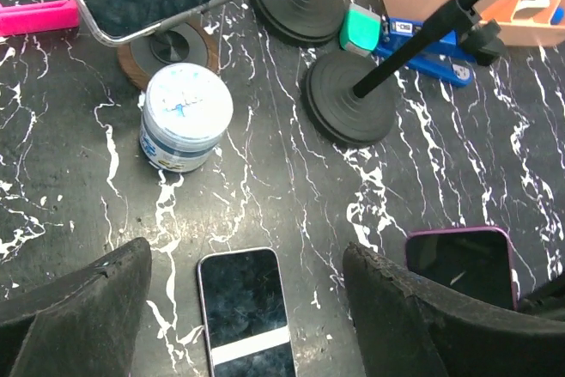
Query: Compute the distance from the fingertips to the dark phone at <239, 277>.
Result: 17 centimeters
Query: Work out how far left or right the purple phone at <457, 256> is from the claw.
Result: 19 centimeters right
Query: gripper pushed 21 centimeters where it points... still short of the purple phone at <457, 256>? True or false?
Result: false
